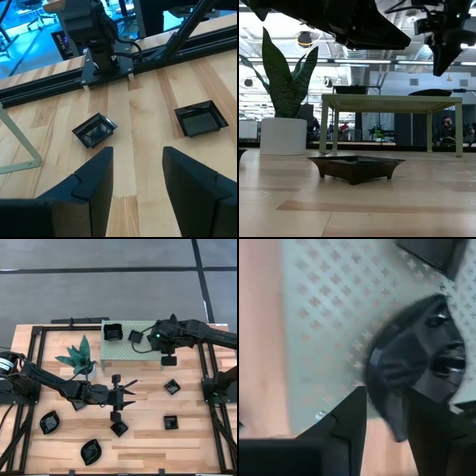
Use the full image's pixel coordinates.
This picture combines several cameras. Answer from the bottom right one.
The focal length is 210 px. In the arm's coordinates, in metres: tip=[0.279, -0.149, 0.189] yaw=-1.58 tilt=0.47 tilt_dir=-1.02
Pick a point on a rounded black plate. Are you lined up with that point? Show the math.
Rounded black plate: pixel (417, 364)
Spot straight below the gripper: (346, 375)
Error right in the image ≈ 0.048 m
Error up in the image ≈ 0.009 m
Image right, in the arm's axes = (cos(yaw), sin(yaw)) = (cos(-1.58), sin(-1.58)) = (-0.009, -1.000)
Image up, in the arm's axes = (-sin(yaw), cos(yaw)) = (1.000, -0.009)
Move = error right × image right + error up × image up = 0.048 × (-0.009, -1.000) + 0.009 × (1.000, -0.009) = (0.009, -0.048) m
Target = tip + move = (0.279, -0.149) + (0.009, -0.048) = (0.288, -0.197) m
Distance to move = √(0.009² + (-0.048)²) = 0.049 m
Lined up (within 0.02 m)? 0.049 ≥ 0.02, so no
